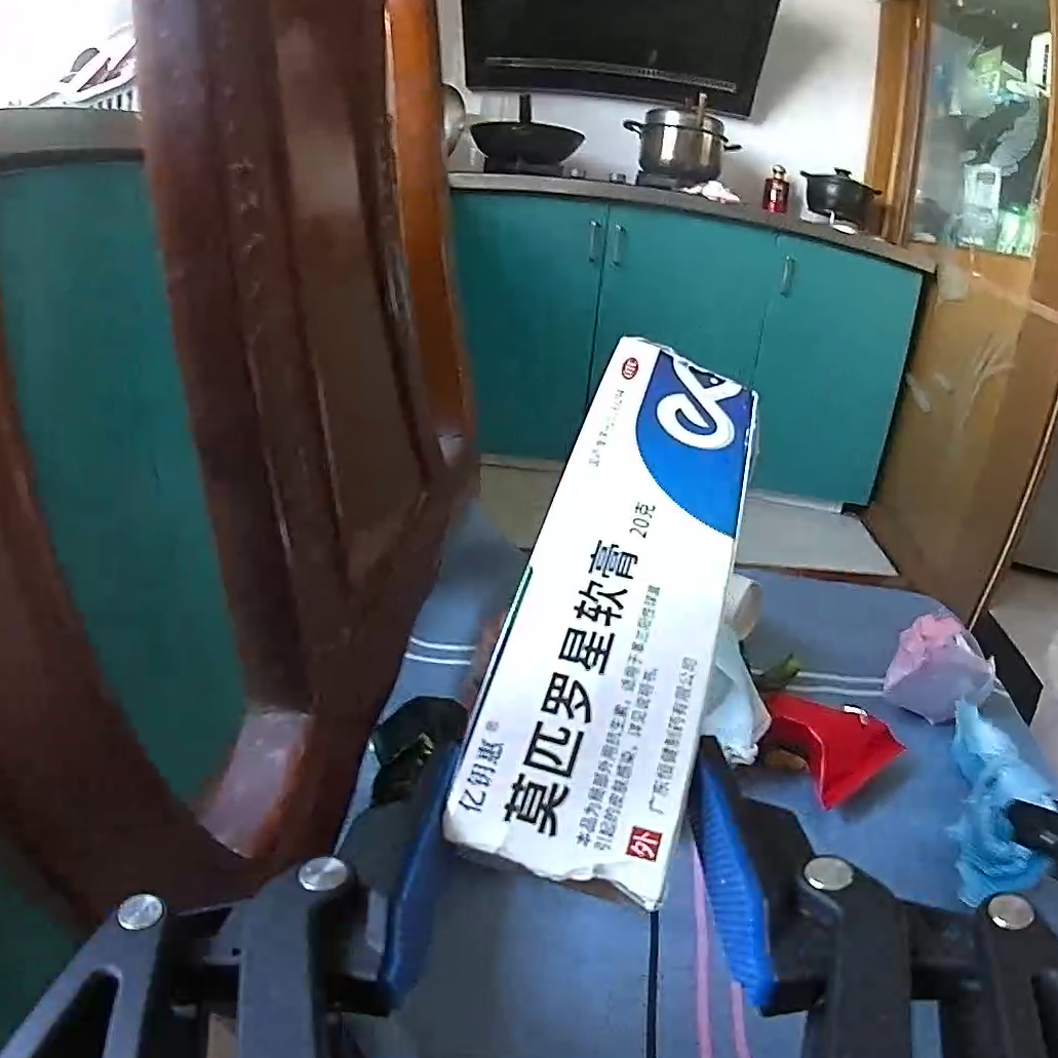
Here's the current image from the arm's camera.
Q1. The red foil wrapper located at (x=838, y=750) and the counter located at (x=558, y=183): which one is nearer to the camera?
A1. The red foil wrapper

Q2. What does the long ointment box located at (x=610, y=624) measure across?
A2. 4.0cm

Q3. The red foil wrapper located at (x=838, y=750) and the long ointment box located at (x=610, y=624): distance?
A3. 23.2cm

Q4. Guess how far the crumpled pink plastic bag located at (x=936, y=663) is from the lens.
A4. 33.1cm

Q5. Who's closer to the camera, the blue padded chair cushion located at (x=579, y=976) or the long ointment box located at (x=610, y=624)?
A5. The long ointment box

